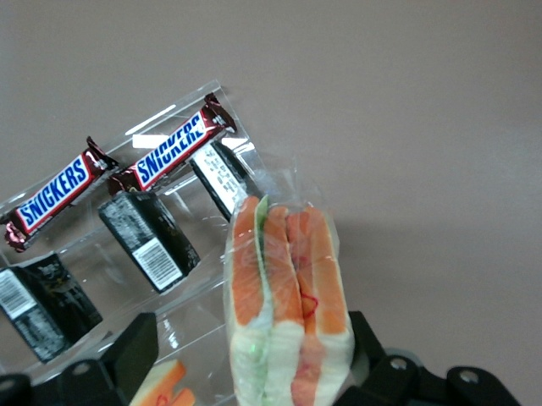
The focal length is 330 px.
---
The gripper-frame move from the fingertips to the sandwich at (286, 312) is 1.4cm right, 1.7cm up and 3.2cm back.
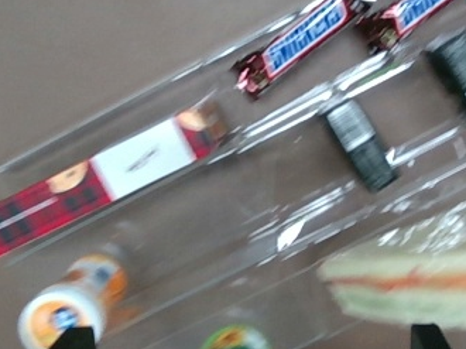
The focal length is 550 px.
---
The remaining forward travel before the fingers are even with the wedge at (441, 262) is 17.1cm.
